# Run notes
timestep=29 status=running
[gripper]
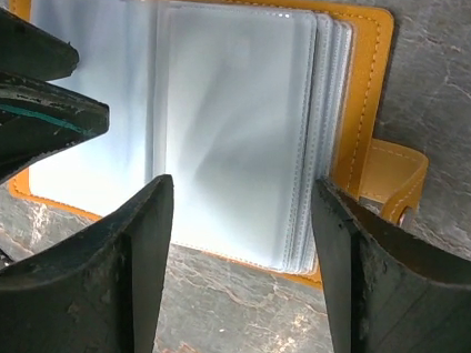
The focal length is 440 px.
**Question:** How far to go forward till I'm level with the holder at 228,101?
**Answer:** Estimated 27 mm.

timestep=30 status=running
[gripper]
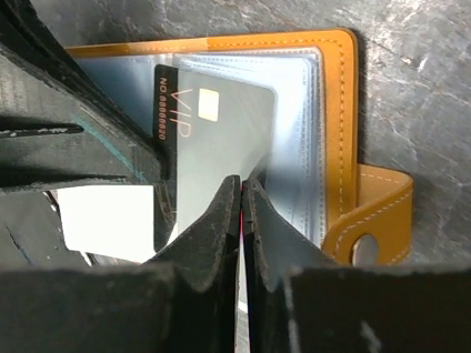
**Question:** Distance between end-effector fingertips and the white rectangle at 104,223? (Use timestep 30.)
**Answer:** About 90 mm.

